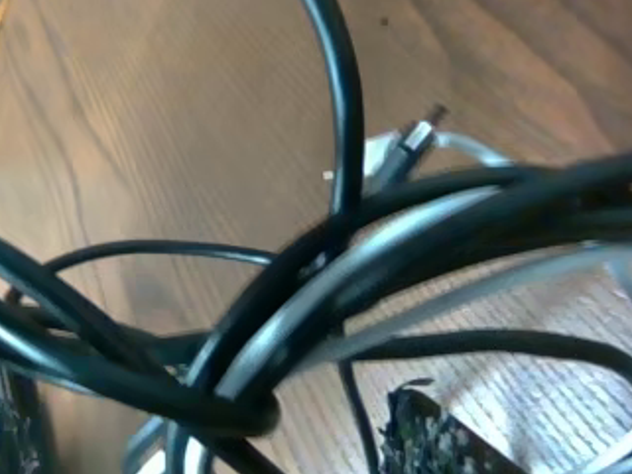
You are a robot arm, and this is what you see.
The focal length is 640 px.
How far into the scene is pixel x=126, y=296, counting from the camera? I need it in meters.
0.398 m
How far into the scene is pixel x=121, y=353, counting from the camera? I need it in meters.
0.080 m
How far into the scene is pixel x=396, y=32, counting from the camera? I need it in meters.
0.265 m
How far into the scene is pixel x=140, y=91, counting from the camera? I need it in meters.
0.419 m
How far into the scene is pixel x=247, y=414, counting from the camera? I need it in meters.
0.086 m
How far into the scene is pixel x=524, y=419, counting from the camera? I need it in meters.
0.210 m
